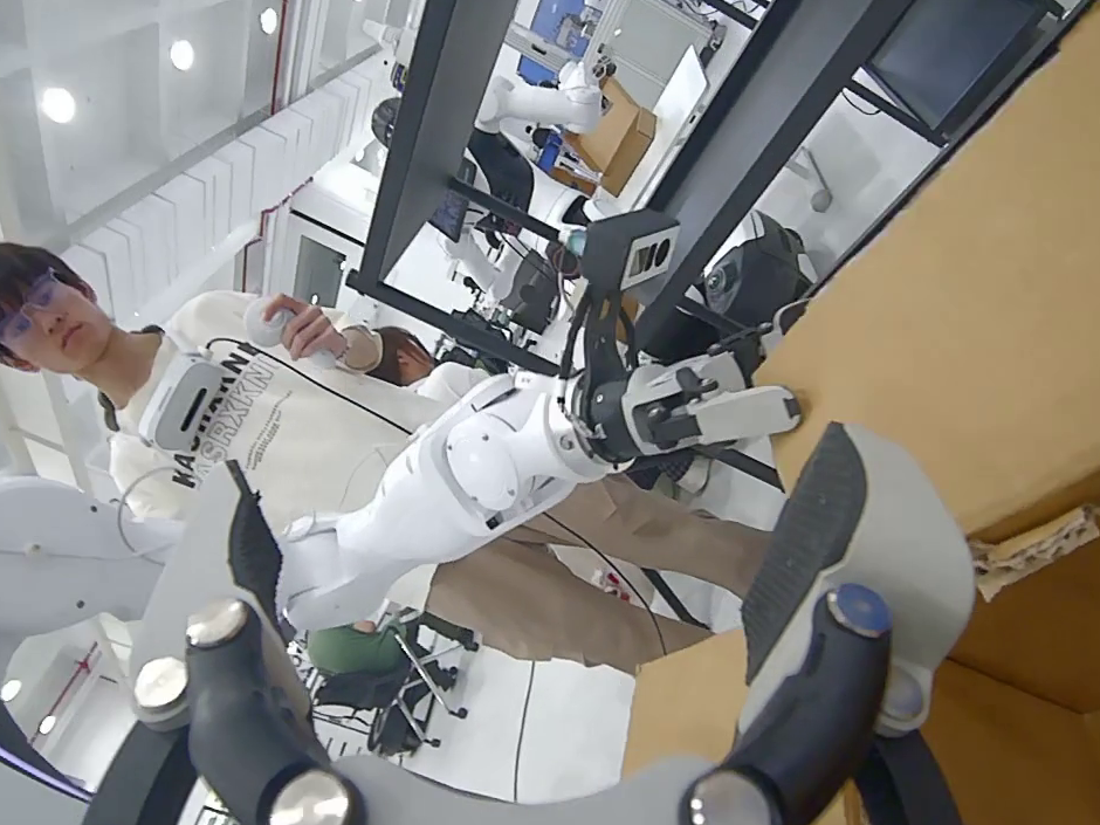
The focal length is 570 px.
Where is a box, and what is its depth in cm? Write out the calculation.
Location: (619, 141)
Edges: (591, 165), (635, 103)
Size in the image = √((635 - 591)² + (165 - 103)²) = 76 px
Physical size ≈ 20.1 cm
Distance from the camera = focal length · physical size / size in the image = 570 · 20.1 / 76 = 150.8 cm
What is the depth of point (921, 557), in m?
0.076
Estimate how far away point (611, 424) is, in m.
0.350
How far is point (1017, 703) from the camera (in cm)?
21.6
